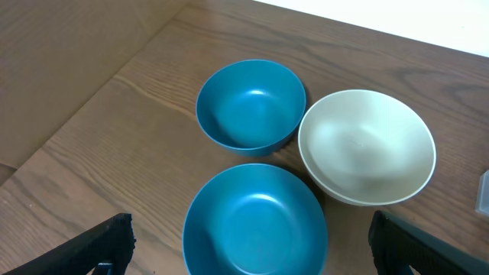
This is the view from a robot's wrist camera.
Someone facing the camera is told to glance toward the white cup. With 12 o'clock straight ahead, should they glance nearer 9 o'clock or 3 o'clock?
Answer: 9 o'clock
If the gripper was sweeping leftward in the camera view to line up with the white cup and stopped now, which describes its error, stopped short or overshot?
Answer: overshot
